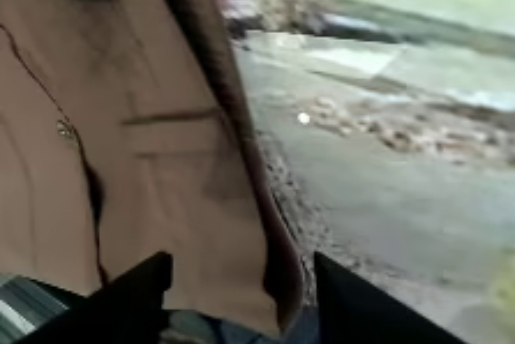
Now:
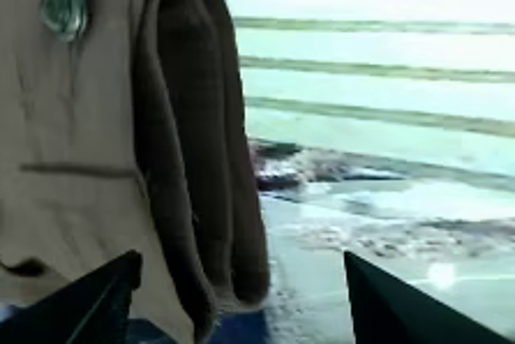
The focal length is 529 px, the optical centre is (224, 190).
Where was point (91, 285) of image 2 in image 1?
on the gripper
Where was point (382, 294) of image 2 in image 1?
on the gripper
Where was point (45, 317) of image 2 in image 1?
on the gripper
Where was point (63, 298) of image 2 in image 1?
on the gripper
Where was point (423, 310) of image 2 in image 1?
on the gripper
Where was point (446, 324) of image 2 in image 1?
on the gripper
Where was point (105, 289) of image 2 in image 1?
on the gripper
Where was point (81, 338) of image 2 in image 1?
on the gripper
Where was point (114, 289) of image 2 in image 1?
on the gripper
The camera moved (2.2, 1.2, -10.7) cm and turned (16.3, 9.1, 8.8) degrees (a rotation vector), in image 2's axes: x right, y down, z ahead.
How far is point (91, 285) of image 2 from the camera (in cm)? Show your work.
Same point in image 1: it moves with the camera, so can't triangulate
Estimated depth ≈ 13.7 cm
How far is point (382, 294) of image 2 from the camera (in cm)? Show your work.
Same point in image 1: it moves with the camera, so can't triangulate
Estimated depth ≈ 13.4 cm
